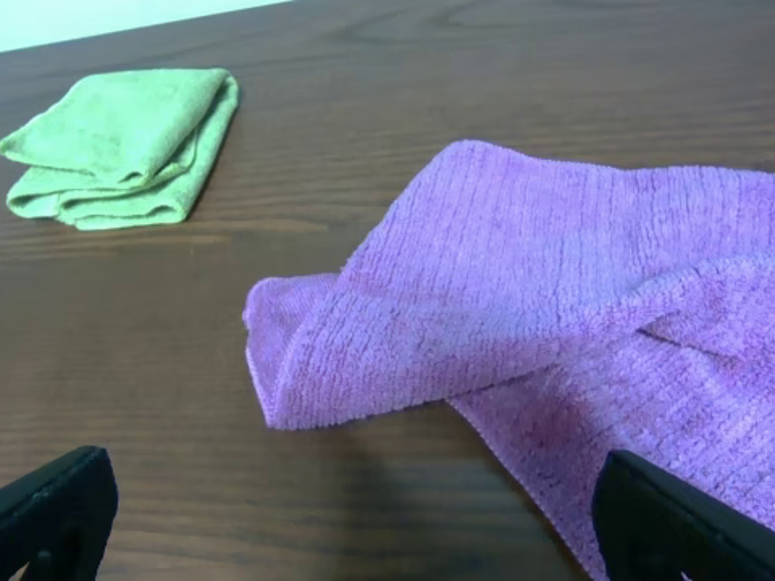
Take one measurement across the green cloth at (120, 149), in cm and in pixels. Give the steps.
Physical size ≈ 14.6 cm
Opposite edges: (9, 158), (220, 142)
Size in pixels = √((220 - 9)² + (158 - 142)²) = 212 px
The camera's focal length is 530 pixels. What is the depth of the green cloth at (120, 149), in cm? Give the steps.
Distance from the camera = focal length · physical size / size in pixels = 530 · 14.6 / 212 = 36.5 cm
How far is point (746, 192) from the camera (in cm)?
24.9
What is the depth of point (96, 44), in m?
0.550
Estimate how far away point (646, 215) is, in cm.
25.6
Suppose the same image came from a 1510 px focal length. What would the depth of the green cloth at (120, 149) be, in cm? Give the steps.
Distance from the camera = focal length · physical size / size in pixels = 1510 · 14.6 / 212 = 104.0 cm
